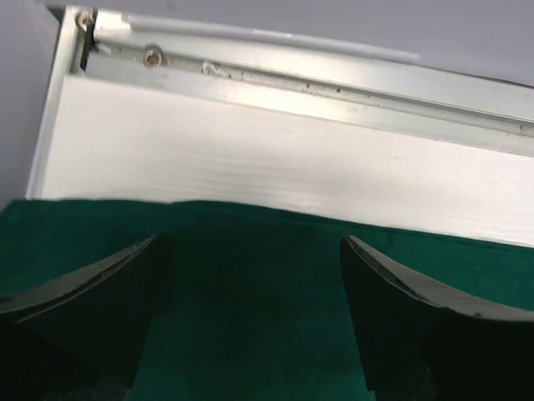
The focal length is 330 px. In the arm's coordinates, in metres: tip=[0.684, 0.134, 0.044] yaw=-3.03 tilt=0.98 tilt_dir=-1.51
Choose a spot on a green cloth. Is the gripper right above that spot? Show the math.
Green cloth: pixel (253, 326)
Going straight down, the gripper lands at: (253, 241)
Gap right in the image ≈ 0.000 m
Gap up in the image ≈ -0.042 m
Image right, in the arm's axes = (cos(yaw), sin(yaw)) = (cos(-3.03), sin(-3.03)) = (-0.994, -0.111)
Image up, in the arm's axes = (-sin(yaw), cos(yaw)) = (0.111, -0.994)
Move = gap right × image right + gap up × image up = 0.000 × (-0.994, -0.111) + (-0.042) × (0.111, -0.994) = (-0.005, 0.042) m
Goal = tip + move = (0.684, 0.134) + (-0.005, 0.042) = (0.679, 0.176) m
Length of the move = √((-0.005)² + 0.042²) = 0.042 m
Lined up (within 0.02 m)? 0.042 ≥ 0.02, so no
